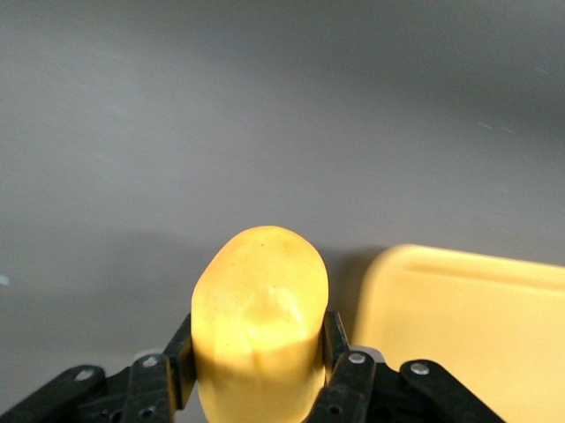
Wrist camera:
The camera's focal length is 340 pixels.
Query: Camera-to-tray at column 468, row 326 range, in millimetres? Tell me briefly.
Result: 296 mm.
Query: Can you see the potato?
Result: yes
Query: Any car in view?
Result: no
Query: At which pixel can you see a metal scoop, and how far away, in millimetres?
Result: I can't tell, because I don't see any metal scoop.
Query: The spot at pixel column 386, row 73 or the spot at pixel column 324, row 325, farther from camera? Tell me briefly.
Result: I think the spot at pixel column 386, row 73.
